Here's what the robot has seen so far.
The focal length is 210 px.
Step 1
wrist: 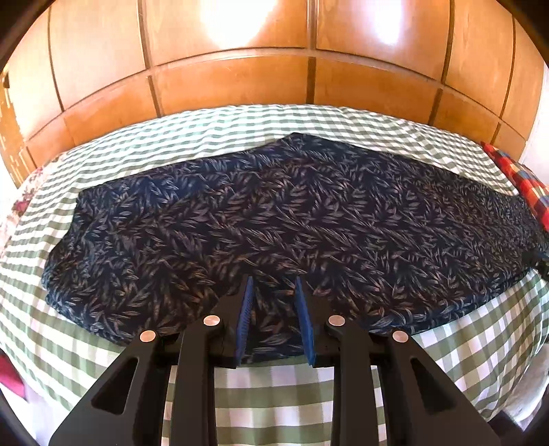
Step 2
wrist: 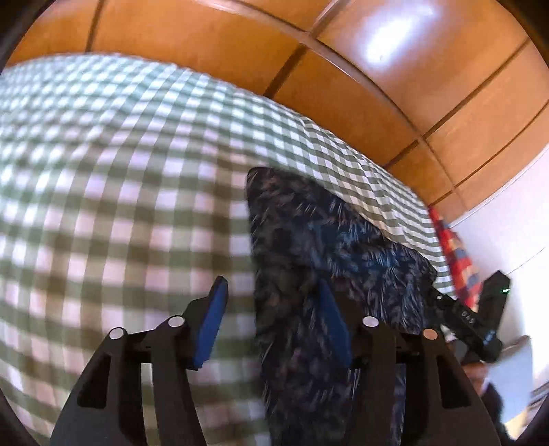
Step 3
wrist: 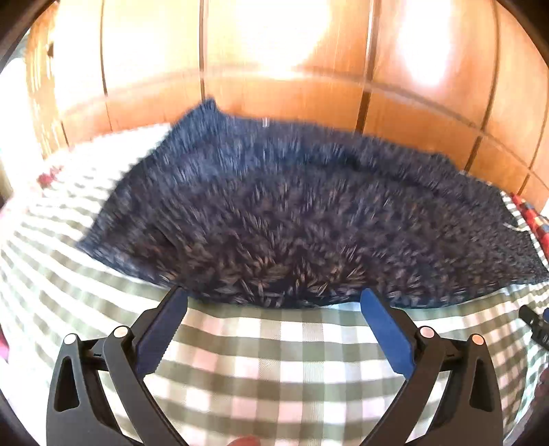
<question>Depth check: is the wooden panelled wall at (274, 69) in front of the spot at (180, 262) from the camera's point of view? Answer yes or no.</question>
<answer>no</answer>
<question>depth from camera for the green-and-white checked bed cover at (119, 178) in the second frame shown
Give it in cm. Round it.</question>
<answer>about 12 centimeters</answer>
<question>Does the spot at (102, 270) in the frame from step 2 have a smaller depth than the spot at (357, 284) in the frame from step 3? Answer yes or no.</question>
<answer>yes</answer>
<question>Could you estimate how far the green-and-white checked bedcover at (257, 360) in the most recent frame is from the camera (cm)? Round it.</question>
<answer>about 12 centimeters</answer>
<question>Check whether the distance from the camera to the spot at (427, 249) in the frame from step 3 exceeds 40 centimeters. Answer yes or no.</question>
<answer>no</answer>
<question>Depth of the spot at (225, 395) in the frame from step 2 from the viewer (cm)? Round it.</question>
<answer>about 9 centimeters</answer>
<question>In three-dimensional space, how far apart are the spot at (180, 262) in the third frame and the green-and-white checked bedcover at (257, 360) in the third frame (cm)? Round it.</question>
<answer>about 10 centimeters</answer>
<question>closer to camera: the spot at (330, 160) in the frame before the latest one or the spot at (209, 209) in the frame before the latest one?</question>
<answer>the spot at (209, 209) in the frame before the latest one</answer>
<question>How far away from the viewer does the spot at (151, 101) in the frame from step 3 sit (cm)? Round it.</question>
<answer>about 46 centimeters</answer>
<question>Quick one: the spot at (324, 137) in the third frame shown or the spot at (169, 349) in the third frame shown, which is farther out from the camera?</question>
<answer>the spot at (324, 137) in the third frame shown</answer>
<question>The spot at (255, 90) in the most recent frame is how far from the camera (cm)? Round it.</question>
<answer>about 43 centimeters</answer>
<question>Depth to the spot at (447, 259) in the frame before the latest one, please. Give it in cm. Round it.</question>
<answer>about 45 centimeters</answer>
